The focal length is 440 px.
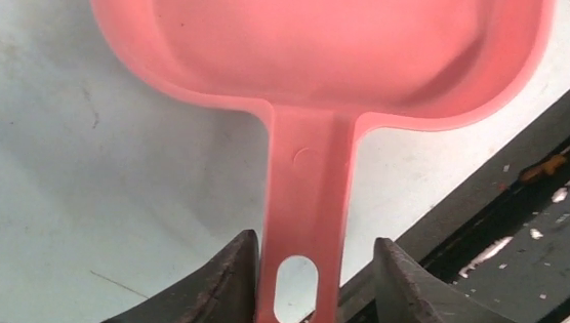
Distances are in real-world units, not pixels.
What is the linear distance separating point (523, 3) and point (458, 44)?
0.03 m

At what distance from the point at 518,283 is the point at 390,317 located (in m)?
0.09

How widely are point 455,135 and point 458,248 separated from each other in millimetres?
46

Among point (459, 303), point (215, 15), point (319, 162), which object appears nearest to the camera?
point (459, 303)

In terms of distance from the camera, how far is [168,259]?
0.580 ft

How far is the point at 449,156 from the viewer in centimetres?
16.7

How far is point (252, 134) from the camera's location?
0.17 meters

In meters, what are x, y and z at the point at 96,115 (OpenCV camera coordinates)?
(-0.069, -0.017, 0.170)

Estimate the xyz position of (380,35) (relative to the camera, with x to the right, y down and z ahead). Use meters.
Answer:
(0.034, -0.044, 0.157)

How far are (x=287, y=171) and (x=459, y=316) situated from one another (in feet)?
0.23

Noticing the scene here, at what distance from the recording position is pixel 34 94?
170mm

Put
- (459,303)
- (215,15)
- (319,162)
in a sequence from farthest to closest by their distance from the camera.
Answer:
(215,15) → (319,162) → (459,303)

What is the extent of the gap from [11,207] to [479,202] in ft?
0.60

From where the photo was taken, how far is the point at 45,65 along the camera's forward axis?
0.17 metres

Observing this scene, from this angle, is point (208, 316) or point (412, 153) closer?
point (208, 316)

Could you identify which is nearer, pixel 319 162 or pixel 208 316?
pixel 208 316

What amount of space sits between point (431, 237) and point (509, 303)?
1.72 inches

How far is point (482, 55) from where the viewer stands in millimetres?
156

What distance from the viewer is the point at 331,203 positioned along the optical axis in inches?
5.29

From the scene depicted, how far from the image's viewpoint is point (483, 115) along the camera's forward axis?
6.02 inches

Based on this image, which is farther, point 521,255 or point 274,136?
point 521,255

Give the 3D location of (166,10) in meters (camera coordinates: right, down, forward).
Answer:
(-0.041, -0.052, 0.161)

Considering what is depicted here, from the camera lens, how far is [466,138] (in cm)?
16.6
